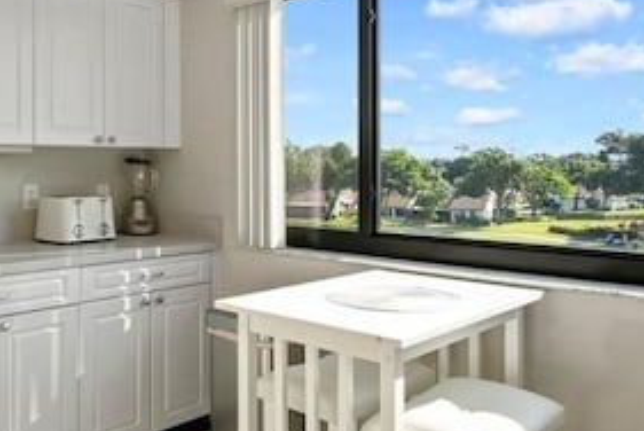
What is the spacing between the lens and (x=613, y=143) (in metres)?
2.32

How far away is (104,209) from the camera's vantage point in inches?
125

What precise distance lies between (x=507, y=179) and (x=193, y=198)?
1.64 metres

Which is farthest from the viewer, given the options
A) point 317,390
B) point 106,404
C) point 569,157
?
point 106,404

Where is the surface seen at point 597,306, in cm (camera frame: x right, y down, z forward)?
(81, 26, 219)

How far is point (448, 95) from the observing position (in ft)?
8.84

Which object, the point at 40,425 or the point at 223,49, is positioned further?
the point at 223,49

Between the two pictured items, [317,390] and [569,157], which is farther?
[569,157]

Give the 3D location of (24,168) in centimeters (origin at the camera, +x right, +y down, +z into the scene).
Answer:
(-144, -23, 318)

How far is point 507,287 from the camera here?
91.2 inches

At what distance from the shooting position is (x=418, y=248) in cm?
277

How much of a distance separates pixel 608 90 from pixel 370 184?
99cm

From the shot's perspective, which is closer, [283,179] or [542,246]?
[542,246]

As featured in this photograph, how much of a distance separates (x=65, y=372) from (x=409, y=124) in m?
1.70

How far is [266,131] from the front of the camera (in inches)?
122

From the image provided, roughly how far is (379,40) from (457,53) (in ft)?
1.21

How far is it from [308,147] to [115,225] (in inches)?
45.0

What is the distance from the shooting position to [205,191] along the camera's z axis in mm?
3471

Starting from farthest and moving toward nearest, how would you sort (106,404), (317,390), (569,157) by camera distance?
(106,404)
(569,157)
(317,390)

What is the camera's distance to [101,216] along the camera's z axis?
10.4 ft

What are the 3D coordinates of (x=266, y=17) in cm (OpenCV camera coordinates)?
(-26, -90, 305)

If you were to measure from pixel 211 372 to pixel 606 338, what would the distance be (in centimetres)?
158

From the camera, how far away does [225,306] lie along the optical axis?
1993 millimetres
